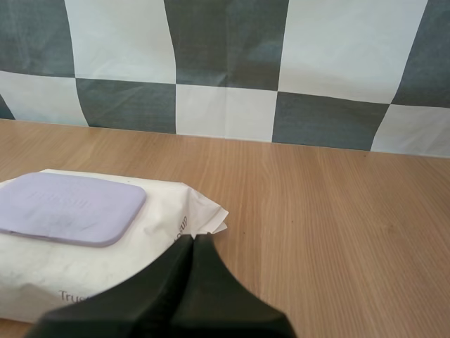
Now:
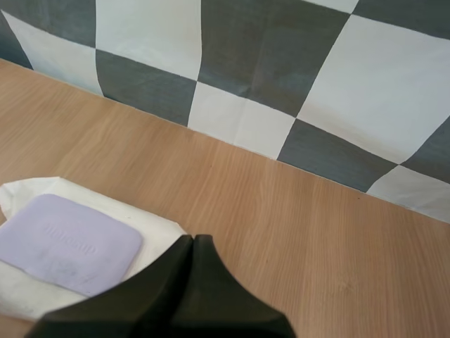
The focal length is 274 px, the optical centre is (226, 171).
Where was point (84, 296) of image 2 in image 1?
[83, 244]
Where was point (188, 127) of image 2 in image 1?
[177, 134]
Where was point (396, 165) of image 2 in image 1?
[387, 105]
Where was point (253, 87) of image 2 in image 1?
[229, 73]
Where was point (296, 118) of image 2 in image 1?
[278, 91]
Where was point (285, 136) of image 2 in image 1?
[273, 113]
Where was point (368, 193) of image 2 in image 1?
[372, 151]
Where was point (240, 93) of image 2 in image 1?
[219, 83]
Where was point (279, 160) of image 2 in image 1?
[274, 141]
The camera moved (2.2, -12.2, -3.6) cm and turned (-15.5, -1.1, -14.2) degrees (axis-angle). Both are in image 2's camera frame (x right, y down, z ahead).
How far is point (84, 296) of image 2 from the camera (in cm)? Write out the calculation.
In image 1: (83, 244)
Lens distortion: small
Corrected for the turn = (83, 244) rotated by (15.5, 1.1, 14.2) degrees = (88, 133)
Parallax in y = 133 - 296 = -163 px
Pixels from centre = 133 - 171 = -38 px
Depth = (focal length * move down - pixels from centre * move ahead) / parallax = (274 * (-12.2) - (-38) * (-3.6)) / (-163) = (-3342.8 - 136.8) / (-163) = -3479.6 / (-163) = 21.3 cm
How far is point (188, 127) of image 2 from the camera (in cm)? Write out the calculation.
In image 1: (177, 134)
Lens distortion: small
Corrected for the turn = (177, 134) rotated by (15.5, 1.1, 14.2) degrees = (200, 43)
Parallax in y = 43 - 127 = -84 px
Pixels from centre = 43 - 171 = -128 px
Depth = (focal length * move down - pixels from centre * move ahead) / parallax = (274 * (-12.2) - (-128) * (-3.6)) / (-84) = (-3342.8 - 460.8) / (-84) = -3803.6 / (-84) = 45.3 cm
